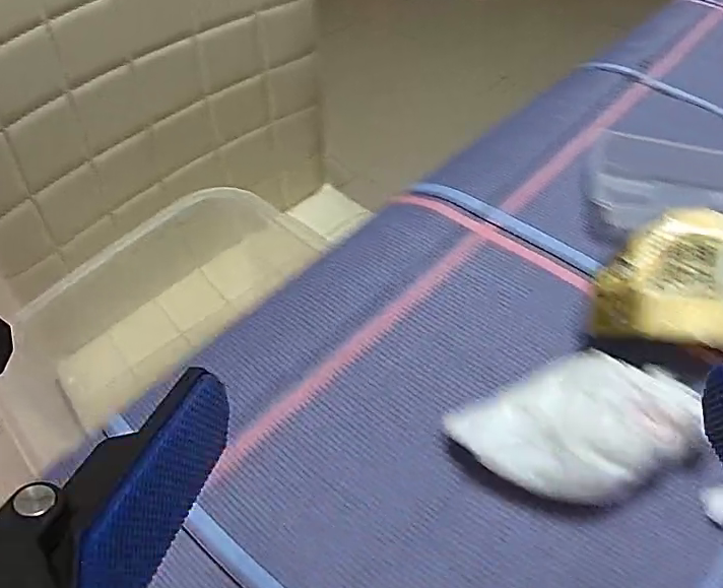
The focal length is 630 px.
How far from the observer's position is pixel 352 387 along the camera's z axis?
0.217 m

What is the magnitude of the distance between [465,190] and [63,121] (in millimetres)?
362

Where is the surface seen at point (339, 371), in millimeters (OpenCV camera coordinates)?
(-8, 27, 221)

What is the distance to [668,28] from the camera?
0.377 m

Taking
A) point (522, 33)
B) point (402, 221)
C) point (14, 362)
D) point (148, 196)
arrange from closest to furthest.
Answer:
point (402, 221) < point (14, 362) < point (148, 196) < point (522, 33)

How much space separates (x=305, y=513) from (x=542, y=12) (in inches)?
84.95

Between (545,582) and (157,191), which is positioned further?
(157,191)

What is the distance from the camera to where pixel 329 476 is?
0.643 feet

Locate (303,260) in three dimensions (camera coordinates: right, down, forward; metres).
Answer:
(-0.046, -0.026, 0.490)

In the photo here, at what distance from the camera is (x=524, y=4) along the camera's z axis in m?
2.001

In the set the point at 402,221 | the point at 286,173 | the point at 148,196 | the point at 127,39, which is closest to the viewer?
the point at 402,221

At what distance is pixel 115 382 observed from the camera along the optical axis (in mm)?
585

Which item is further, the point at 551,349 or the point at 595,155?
the point at 595,155

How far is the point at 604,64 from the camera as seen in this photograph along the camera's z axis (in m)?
0.348

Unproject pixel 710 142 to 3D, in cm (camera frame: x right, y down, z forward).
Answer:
(18.6, -7.8, 29.1)

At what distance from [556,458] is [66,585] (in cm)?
14.2

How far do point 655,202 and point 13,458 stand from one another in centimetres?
114.8

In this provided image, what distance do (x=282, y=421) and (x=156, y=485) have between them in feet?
0.387

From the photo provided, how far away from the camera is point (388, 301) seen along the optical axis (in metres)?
0.240

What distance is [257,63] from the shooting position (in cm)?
56.0

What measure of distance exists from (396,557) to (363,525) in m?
0.014

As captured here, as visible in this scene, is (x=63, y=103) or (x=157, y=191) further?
(x=157, y=191)

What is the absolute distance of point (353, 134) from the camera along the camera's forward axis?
155.4 centimetres
